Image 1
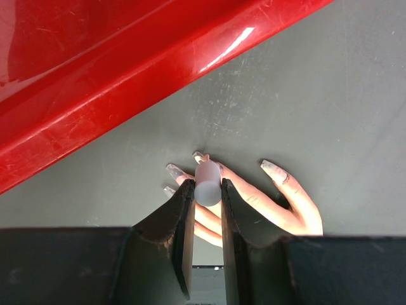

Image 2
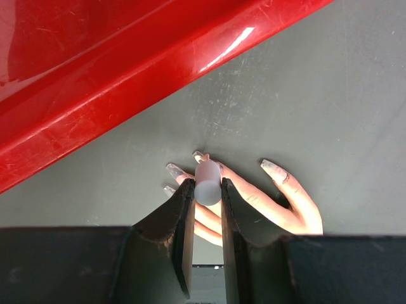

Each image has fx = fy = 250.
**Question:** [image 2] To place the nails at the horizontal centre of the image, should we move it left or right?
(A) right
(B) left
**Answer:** (B) left

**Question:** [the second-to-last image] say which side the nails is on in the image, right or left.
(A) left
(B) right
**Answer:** (B) right

